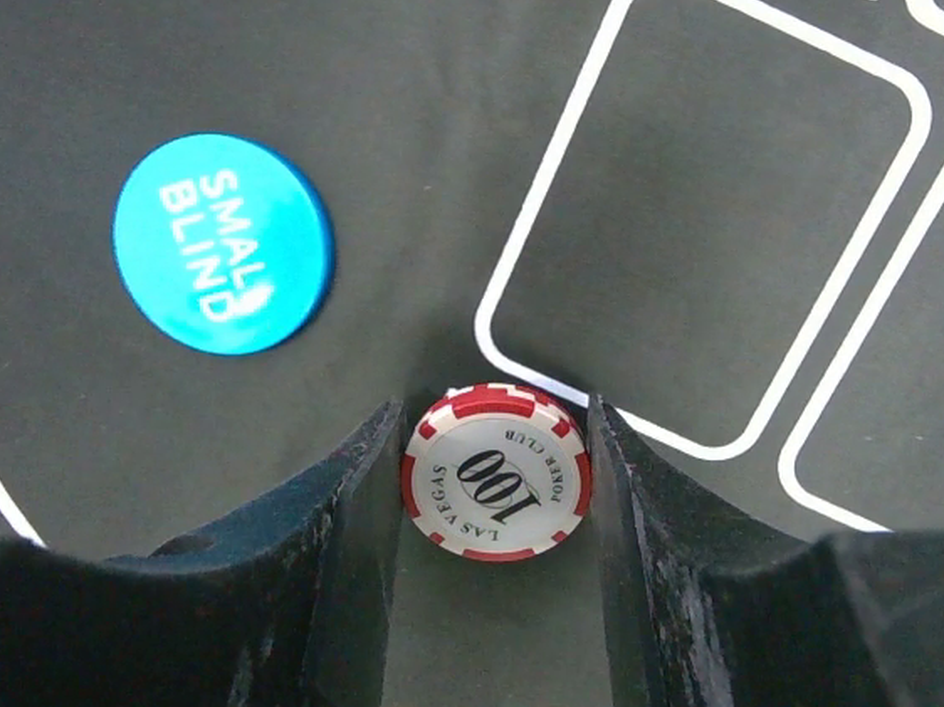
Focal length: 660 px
Input: Give me the width of the blue button located at (x=222, y=234), please. Report lengths in metres. Format: JSON
Output: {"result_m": 0.050}
Input: What is the distance between the camera and the blue button located at (x=222, y=234) (metres)? Format: JSON
Output: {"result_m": 0.148}
